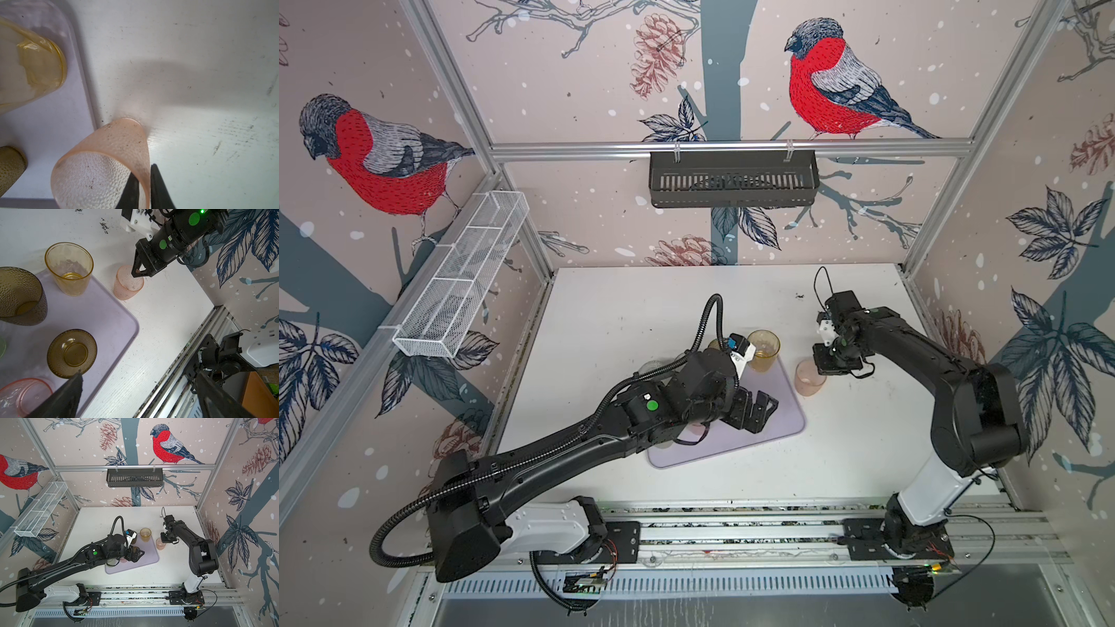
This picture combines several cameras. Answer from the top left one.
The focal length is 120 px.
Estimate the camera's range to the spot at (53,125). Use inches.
About 6.5 inches from the camera.
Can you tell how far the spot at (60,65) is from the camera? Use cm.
It's 13.1 centimeters away.
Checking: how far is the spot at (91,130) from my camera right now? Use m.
0.157 meters.
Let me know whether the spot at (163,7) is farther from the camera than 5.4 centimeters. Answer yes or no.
yes
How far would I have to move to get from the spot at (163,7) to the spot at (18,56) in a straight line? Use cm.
That's roughly 12.6 centimeters.
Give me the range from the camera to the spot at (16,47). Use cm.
That's 8.9 centimeters.
